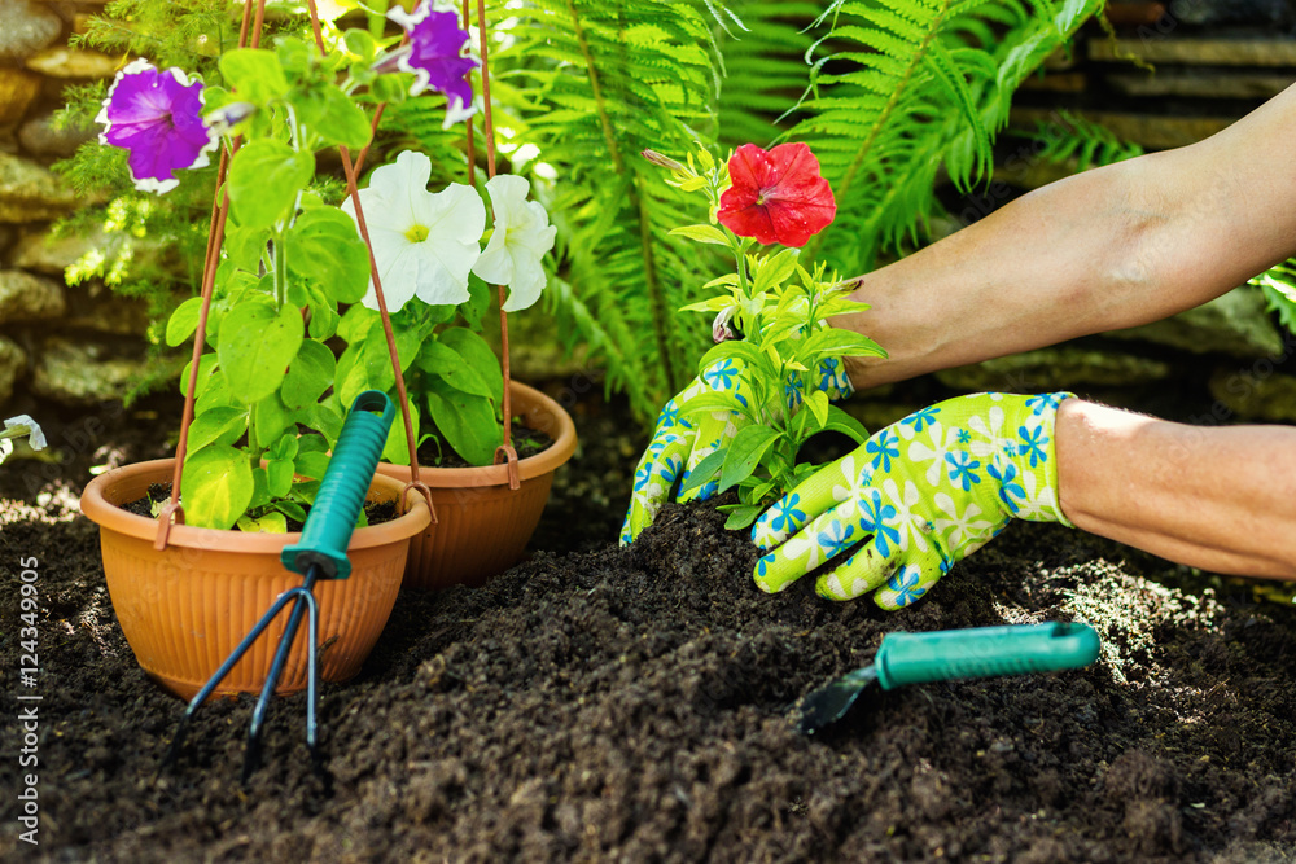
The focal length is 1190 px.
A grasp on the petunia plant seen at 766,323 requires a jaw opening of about 11.6 cm.
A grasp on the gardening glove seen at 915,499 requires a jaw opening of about 9.1 cm.
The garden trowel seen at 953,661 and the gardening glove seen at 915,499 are 14.9 cm apart.
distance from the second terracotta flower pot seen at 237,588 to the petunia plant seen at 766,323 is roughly 34.2 cm
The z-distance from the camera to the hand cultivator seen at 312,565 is 58.8 cm.
